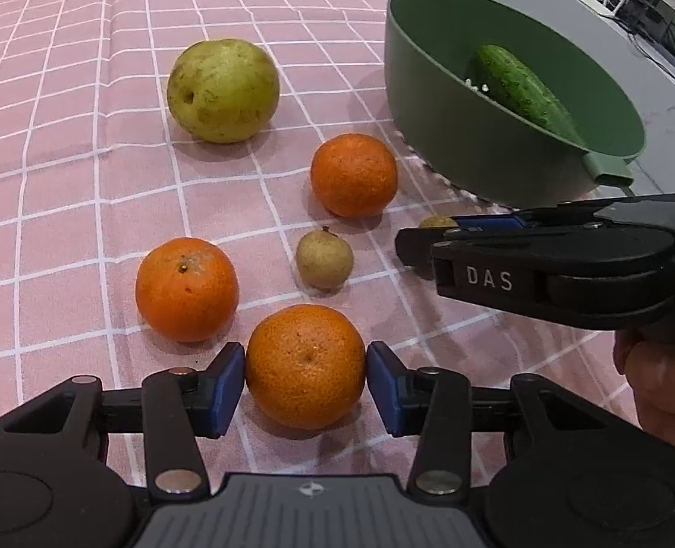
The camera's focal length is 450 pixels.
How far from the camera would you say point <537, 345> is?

0.223 meters

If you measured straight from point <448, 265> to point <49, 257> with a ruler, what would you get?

0.184 meters

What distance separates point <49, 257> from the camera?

0.186 meters

